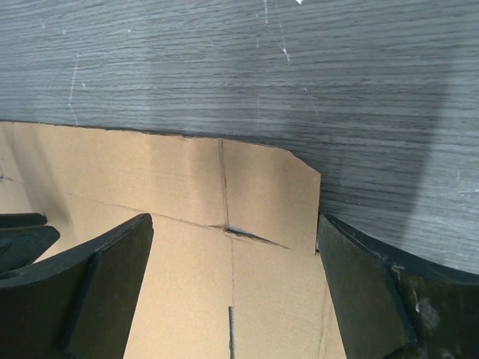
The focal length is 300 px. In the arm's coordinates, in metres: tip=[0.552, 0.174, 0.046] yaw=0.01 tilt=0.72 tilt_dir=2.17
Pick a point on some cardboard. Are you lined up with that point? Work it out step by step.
Cardboard: at (205, 190)
Spot straight below the gripper: (250, 202)
Offset right in the image ≈ -0.031 m
Offset up in the image ≈ 0.003 m
Image right, in the arm's axes = (cos(yaw), sin(yaw)) = (cos(0.01), sin(0.01)) = (1.000, 0.010)
Image up, in the arm's axes = (-sin(yaw), cos(yaw)) = (-0.010, 1.000)
Move = offset right × image right + offset up × image up = -0.031 × (1.000, 0.010) + 0.003 × (-0.010, 1.000) = (-0.031, 0.003) m
Goal = tip + move = (0.552, 0.174) + (-0.031, 0.003) = (0.521, 0.177) m
Distance to move = √((-0.031)² + 0.003²) = 0.031 m
Lined up (within 0.02 m)? 0.031 ≥ 0.02, so no
